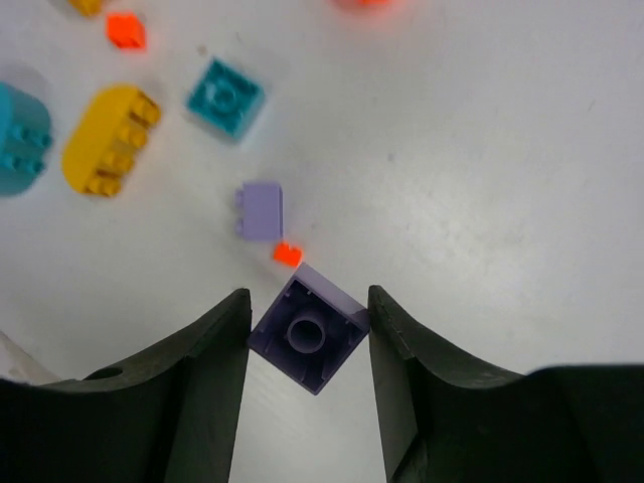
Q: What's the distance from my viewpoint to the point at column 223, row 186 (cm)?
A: Roughly 23.9 cm.
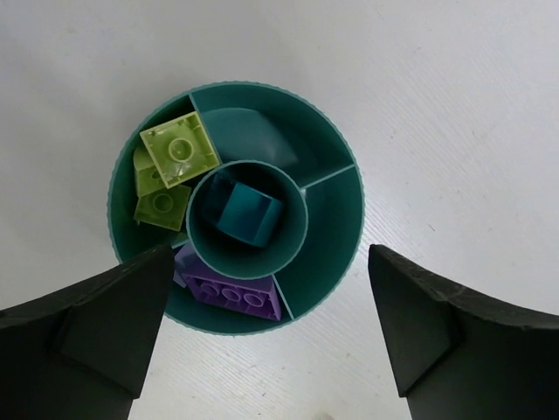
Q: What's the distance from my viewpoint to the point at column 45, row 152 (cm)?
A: Roughly 25.6 cm.
